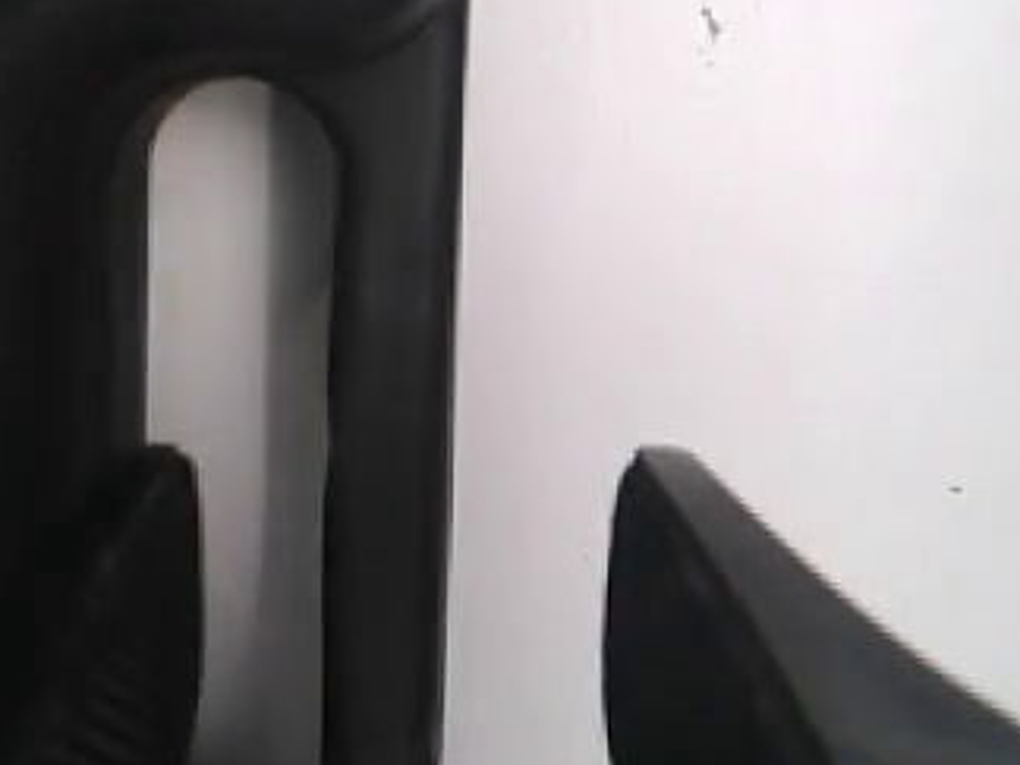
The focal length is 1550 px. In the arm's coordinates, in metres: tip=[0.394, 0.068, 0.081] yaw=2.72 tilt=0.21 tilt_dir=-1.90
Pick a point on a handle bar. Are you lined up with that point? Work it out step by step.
Handle bar: at (395, 240)
Spot straight below the gripper: (399, 427)
Offset right in the picture ~ -0.001 m
Offset up in the picture ~ 0.022 m
Picture right, in the arm's axes = (cos(yaw), sin(yaw)) = (cos(2.72), sin(2.72)) = (-0.912, 0.409)
Picture up, in the arm's axes = (-sin(yaw), cos(yaw)) = (-0.409, -0.912)
Move = offset right * picture right + offset up * picture up = -0.001 * (-0.912, 0.409) + 0.022 * (-0.409, -0.912) = (-0.008, -0.020) m
Goal = tip + move = (0.394, 0.068) + (-0.008, -0.020) = (0.386, 0.048) m
Distance to move = sqrt((-0.008)**2 + (-0.020)**2) = 0.022 m
Lined up (within 0.02 m)? 0.022 >= 0.02, so no
